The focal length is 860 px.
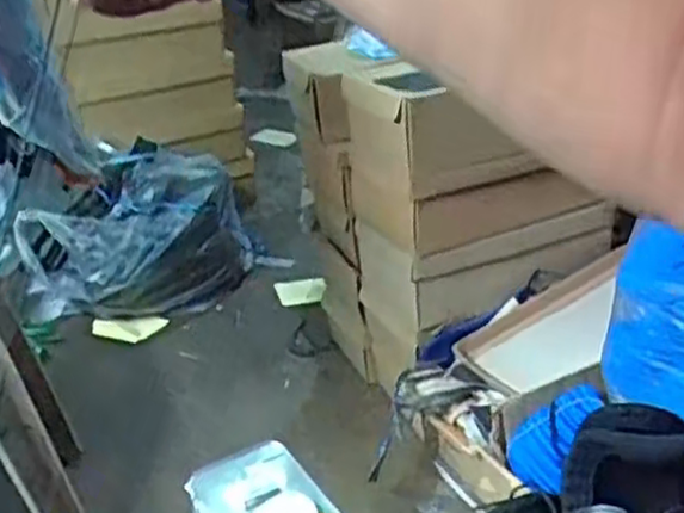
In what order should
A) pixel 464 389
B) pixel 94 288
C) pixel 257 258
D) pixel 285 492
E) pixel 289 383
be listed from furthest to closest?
pixel 257 258 → pixel 94 288 → pixel 289 383 → pixel 464 389 → pixel 285 492

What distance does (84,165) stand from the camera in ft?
3.02

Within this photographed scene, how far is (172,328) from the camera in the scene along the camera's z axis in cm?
154.8

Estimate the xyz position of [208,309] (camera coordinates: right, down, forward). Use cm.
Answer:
(-24.5, 9.7, 157.8)

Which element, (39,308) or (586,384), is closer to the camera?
(586,384)

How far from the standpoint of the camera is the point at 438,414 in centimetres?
106.2

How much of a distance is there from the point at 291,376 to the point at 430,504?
348 millimetres

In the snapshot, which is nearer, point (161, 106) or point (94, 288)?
point (94, 288)

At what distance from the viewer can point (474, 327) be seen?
1.13 m

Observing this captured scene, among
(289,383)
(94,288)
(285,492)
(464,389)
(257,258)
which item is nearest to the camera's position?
(285,492)

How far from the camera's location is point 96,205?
5.159 ft

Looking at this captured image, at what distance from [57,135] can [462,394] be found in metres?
0.56

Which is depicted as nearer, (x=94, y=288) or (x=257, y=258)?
(x=94, y=288)

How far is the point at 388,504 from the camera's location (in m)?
1.13

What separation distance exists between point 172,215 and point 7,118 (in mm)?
762

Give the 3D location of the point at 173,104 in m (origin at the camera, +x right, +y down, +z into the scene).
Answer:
(-0.357, -0.323, 1.828)

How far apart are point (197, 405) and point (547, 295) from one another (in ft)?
1.85

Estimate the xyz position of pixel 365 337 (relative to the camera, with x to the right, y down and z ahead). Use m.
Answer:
(0.038, 0.127, 1.348)

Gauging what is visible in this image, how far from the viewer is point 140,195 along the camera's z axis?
62.87 inches

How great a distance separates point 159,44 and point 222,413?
785mm

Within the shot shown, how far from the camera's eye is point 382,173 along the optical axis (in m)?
1.21

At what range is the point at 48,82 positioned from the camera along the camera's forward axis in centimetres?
82.4

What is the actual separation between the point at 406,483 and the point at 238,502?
379 millimetres
